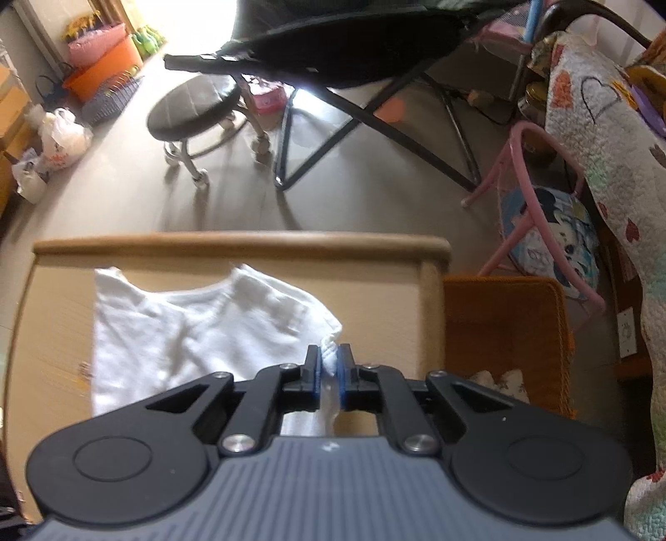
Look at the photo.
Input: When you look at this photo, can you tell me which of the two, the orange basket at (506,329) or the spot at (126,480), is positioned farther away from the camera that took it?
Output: The orange basket at (506,329), by depth.
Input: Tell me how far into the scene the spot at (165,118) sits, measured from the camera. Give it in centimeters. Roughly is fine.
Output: About 67 centimeters from the camera.
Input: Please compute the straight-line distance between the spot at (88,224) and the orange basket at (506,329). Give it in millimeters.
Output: The distance is about 1401 millimeters.
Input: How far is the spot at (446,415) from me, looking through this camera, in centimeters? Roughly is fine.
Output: About 7 centimeters from the camera.
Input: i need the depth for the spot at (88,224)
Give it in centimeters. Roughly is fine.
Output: Roughly 92 centimeters from the viewpoint.
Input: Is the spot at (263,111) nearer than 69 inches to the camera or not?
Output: Yes.
